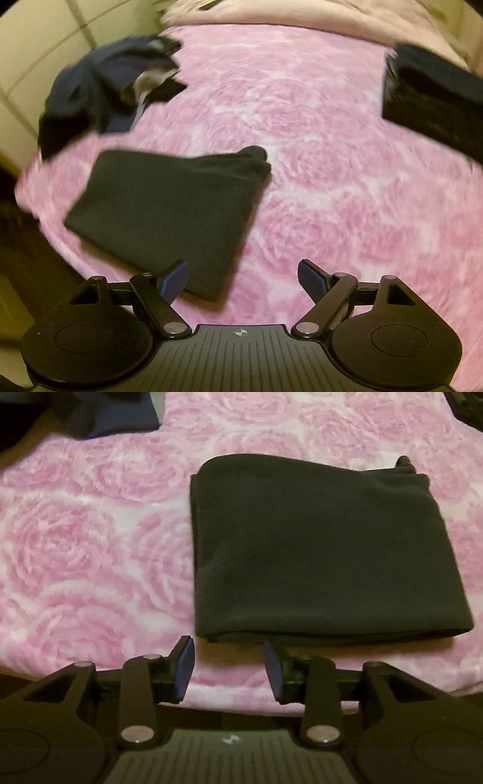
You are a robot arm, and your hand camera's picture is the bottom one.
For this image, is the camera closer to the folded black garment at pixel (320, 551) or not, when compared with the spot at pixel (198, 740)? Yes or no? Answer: no
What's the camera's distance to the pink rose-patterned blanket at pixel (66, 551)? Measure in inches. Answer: 12.0 in
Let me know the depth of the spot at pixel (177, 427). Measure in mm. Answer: 379 mm
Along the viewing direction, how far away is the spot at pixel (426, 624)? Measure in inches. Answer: 11.2 in
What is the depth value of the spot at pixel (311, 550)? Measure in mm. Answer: 284 mm
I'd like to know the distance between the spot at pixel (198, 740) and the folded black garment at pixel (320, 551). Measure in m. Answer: 0.247 m
